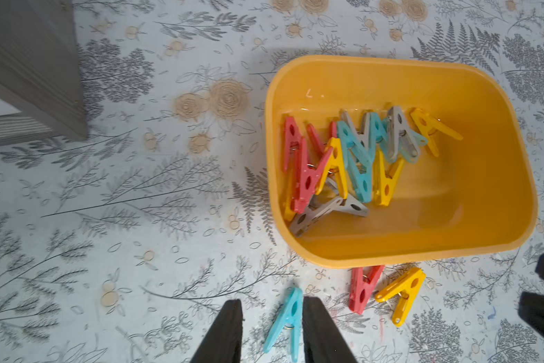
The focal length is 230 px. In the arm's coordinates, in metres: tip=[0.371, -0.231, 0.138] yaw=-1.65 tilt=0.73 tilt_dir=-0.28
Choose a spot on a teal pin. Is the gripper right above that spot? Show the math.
Teal pin: pixel (287, 320)
Spot straight below the gripper: (244, 266)
Gap right in the image: about 0.040 m
Gap up in the image: about -0.043 m
Image right, in the arm's axes = (cos(yaw), sin(yaw)) = (cos(-1.65), sin(-1.65)) = (-0.079, -0.997)
Image up, in the arm's axes = (-sin(yaw), cos(yaw)) = (0.997, -0.079)
Move = gap right * image right + gap up * image up = 0.040 * (-0.079, -0.997) + (-0.043) * (0.997, -0.079) = (-0.046, -0.036) m
Goal = tip + move = (0.371, -0.231) + (-0.046, -0.036) = (0.325, -0.267) m
Distance to move = sqrt((-0.046)^2 + (-0.036)^2) = 0.058 m
Lined up (within 0.02 m)? 0.058 >= 0.02, so no
